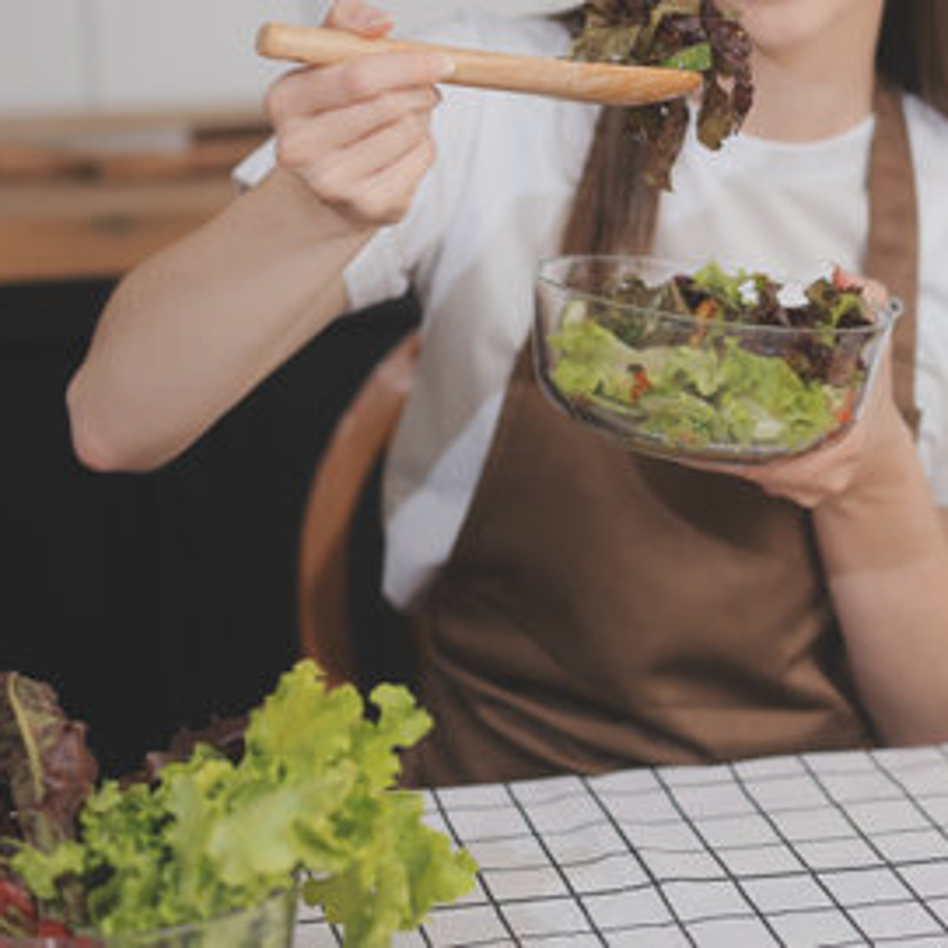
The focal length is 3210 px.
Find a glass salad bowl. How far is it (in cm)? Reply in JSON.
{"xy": [704, 355], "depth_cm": 145.4}
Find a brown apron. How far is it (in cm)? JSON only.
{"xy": [645, 585], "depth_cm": 173.2}
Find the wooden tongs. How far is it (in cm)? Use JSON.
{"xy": [487, 68], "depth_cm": 138.9}
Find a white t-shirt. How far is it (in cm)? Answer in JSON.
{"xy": [764, 218], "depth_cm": 181.9}
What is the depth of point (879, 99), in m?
1.854
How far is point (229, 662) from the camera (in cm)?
234.4
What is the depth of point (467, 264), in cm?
177.7
